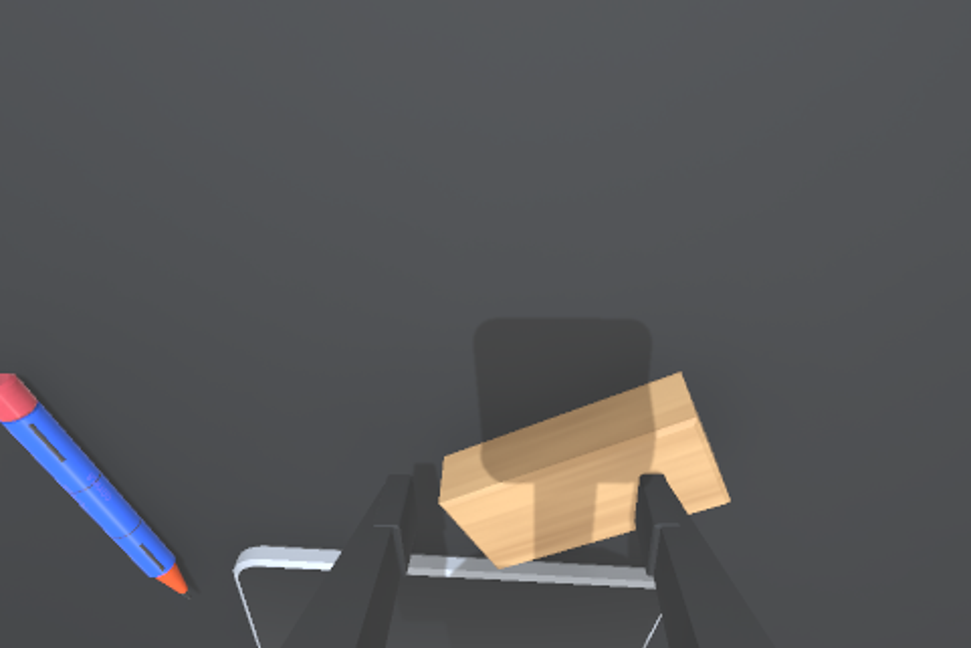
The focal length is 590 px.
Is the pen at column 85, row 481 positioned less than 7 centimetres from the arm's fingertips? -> no
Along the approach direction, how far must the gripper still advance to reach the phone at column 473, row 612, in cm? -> 3.1
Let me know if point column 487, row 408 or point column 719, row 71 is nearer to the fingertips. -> point column 487, row 408
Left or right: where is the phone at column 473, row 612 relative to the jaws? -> left
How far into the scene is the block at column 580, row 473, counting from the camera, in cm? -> 15.3
